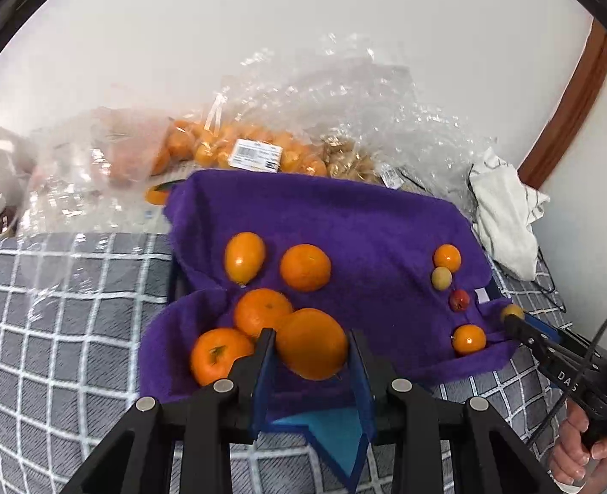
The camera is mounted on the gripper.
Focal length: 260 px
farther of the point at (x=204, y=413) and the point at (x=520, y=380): point at (x=520, y=380)
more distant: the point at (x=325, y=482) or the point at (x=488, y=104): point at (x=488, y=104)
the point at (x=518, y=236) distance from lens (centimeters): 28.6
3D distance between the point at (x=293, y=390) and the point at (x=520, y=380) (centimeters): 27.4
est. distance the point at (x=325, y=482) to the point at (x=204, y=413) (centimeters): 13.7
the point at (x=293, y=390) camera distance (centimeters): 16.2
